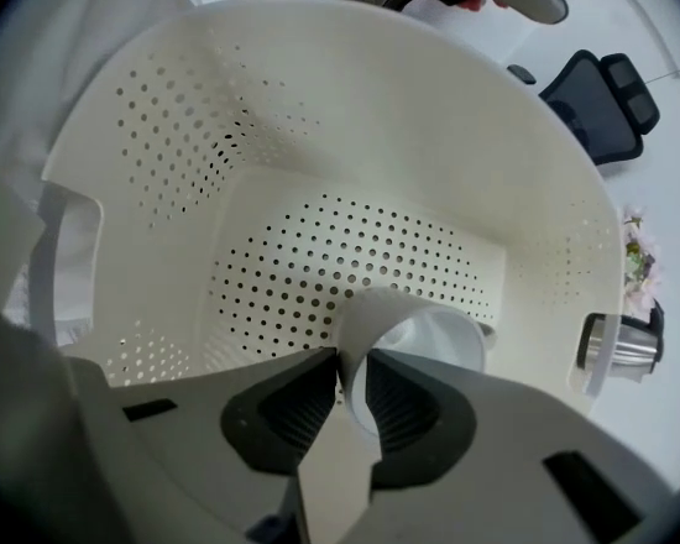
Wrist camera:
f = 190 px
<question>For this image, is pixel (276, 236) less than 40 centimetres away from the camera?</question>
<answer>Yes</answer>
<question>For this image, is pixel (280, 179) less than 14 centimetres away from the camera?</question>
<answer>No</answer>
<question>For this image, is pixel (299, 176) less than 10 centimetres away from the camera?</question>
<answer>No</answer>
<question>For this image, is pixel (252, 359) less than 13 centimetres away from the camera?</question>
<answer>No</answer>
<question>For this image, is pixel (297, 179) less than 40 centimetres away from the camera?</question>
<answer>Yes</answer>
